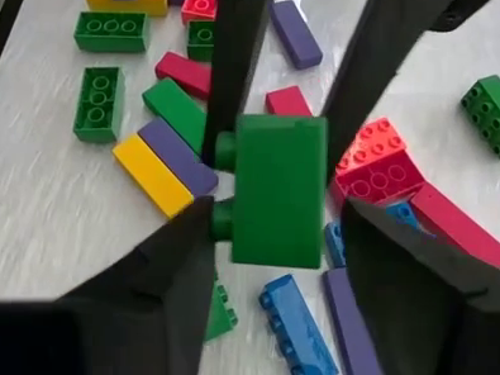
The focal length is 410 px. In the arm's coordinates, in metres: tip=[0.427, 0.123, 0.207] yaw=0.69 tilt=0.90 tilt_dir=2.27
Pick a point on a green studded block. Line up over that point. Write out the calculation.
Green studded block: at (275, 189)
Spot straight below the gripper: (274, 218)
Error right in the image ≈ -0.002 m
Error up in the image ≈ -0.001 m
Image right, in the arm's axes = (cos(yaw), sin(yaw)) = (cos(0.69), sin(0.69)) = (0.771, 0.637)
Image up, in the arm's axes = (-sin(yaw), cos(yaw)) = (-0.637, 0.771)
Move = error right × image right + error up × image up = -0.002 × (0.771, 0.637) + (-0.001) × (-0.637, 0.771) = (-0.001, -0.002) m
New position = tip + move = (0.427, 0.123) + (-0.001, -0.002) = (0.426, 0.121) m
Distance to move = √((-0.001)² + (-0.002)²) = 0.002 m
Lined up before the move (within 0.02 m)? 0.002 < 0.02, so yes
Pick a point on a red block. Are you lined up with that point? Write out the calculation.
Red block: at (381, 165)
Spot straight below the gripper: (274, 218)
Error right in the image ≈ 0.103 m
Error up in the image ≈ 0.115 m
Image right, in the arm's axes = (cos(yaw), sin(yaw)) = (cos(0.69), sin(0.69)) = (0.771, 0.637)
Image up, in the arm's axes = (-sin(yaw), cos(yaw)) = (-0.637, 0.771)
Move = error right × image right + error up × image up = 0.103 × (0.771, 0.637) + 0.115 × (-0.637, 0.771) = (0.006, 0.154) m
New position = tip + move = (0.427, 0.123) + (0.006, 0.154) = (0.433, 0.277) m
Distance to move = √(0.006² + 0.154²) = 0.154 m
Lined up (within 0.02 m)? 0.154 ≥ 0.02, so no
